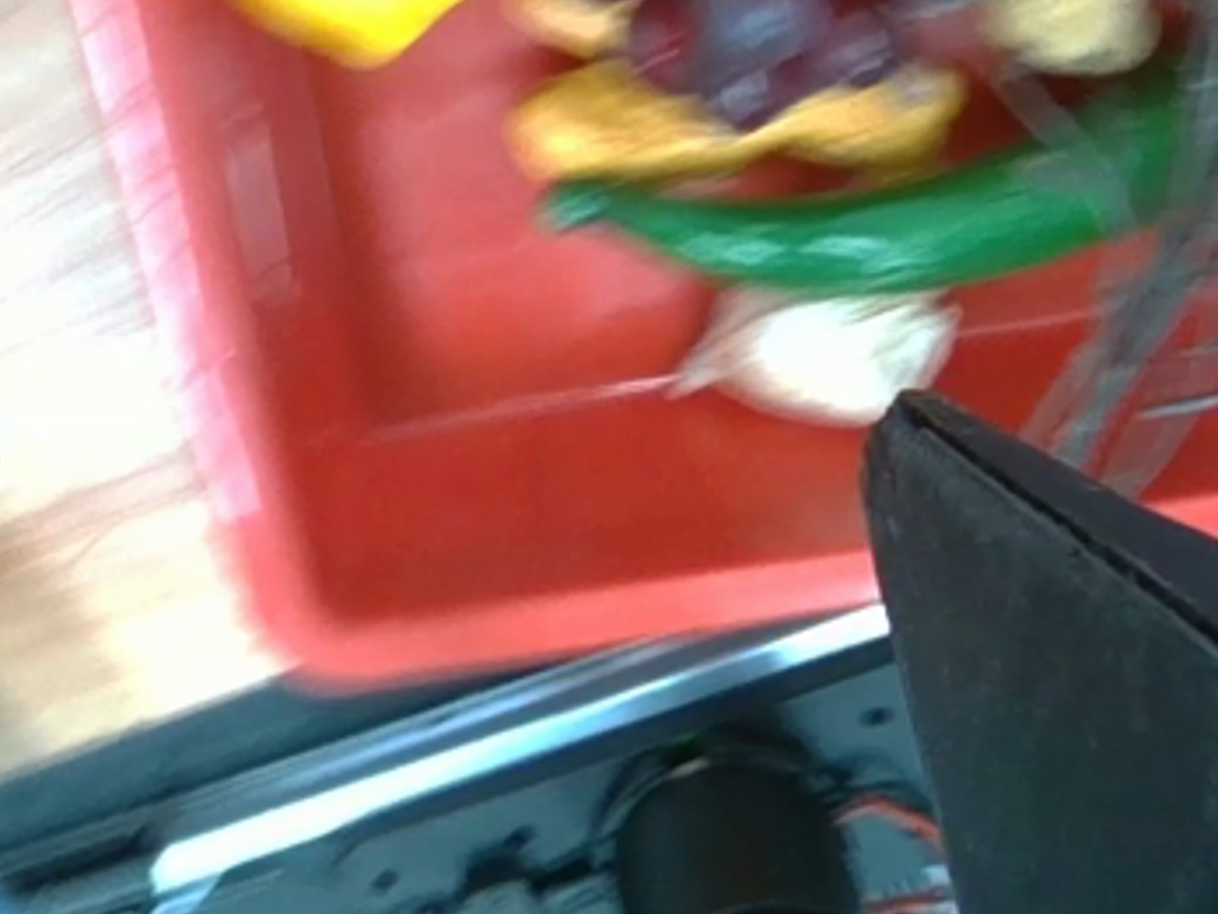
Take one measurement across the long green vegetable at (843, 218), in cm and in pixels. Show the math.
Actual span ≈ 10.3 cm
Edge pixels: (658, 253), (1174, 156)
Apparent span = √((1174 - 658)² + (253 - 156)²) = 525 px
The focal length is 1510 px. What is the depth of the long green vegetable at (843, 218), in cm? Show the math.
Depth = focal length · actual span / apparent span = 1510 · 10.3 / 525 = 29.6 cm
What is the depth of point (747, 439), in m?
0.345
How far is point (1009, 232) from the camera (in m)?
0.303
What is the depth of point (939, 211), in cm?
30.4
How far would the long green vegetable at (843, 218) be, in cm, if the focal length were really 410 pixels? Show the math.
Depth = focal length · actual span / apparent span = 410 · 10.3 / 525 = 8.0 cm
